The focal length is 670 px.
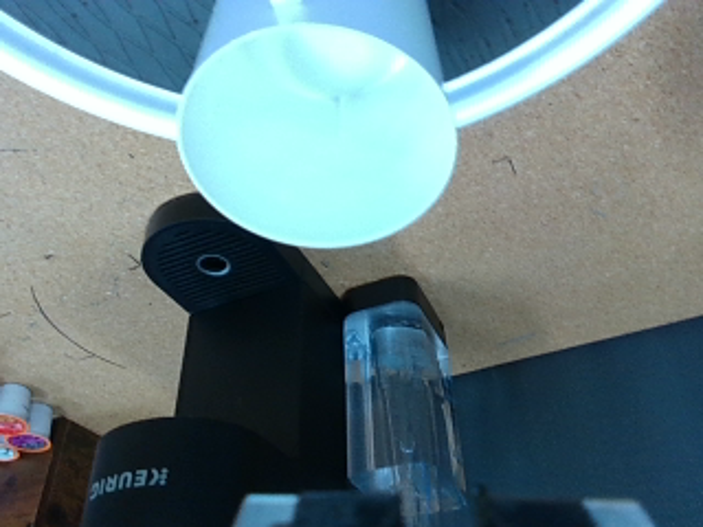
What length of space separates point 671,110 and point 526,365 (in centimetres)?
35.1

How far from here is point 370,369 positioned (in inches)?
23.71

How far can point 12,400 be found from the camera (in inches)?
29.82

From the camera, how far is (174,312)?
676 millimetres

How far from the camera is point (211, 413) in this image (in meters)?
0.546

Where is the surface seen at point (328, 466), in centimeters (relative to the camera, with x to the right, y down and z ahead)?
(-2.7, 16.1, 53.0)

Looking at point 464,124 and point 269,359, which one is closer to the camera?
point 464,124

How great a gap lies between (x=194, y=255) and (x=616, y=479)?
17.99 inches

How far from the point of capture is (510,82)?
247mm

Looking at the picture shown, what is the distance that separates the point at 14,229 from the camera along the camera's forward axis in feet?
1.880

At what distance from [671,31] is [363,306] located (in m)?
0.339

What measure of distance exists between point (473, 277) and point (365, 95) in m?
0.427

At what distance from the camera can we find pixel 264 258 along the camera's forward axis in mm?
566

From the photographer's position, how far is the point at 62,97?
245 mm

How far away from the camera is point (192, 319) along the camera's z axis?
0.619m

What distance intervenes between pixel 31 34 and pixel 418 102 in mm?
139

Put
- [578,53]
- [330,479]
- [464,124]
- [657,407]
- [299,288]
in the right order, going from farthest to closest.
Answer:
[657,407], [299,288], [330,479], [464,124], [578,53]

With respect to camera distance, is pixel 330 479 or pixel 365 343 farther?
pixel 365 343

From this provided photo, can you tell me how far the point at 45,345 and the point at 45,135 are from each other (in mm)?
302

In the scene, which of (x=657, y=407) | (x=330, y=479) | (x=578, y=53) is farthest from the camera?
(x=657, y=407)

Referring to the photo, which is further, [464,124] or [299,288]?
[299,288]

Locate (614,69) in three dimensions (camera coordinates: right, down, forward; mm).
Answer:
(173, -133, 467)

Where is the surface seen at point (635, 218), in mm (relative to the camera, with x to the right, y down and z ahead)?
(237, -38, 588)
